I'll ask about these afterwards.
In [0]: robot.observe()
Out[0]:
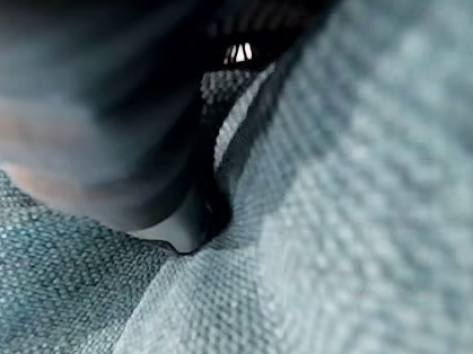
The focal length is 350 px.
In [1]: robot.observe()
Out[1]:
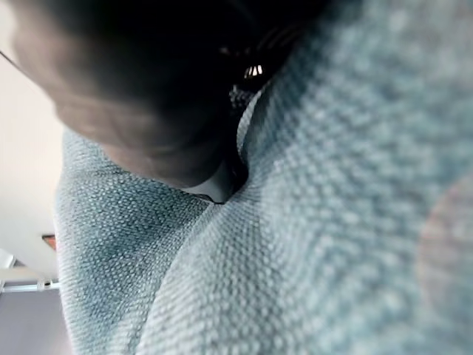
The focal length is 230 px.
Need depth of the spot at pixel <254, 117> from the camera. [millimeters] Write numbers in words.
Eighty-three millimetres
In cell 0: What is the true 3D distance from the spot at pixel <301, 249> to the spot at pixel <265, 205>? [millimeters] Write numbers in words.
Twelve millimetres
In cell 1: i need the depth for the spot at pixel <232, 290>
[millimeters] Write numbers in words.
Sixty-one millimetres
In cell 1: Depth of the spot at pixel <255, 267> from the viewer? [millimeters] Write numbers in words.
Sixty-two millimetres
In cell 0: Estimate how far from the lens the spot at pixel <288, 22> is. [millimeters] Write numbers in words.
Eighty-one millimetres
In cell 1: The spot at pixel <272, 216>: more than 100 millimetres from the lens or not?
No
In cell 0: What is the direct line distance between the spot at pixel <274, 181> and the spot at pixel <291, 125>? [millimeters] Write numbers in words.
Eleven millimetres
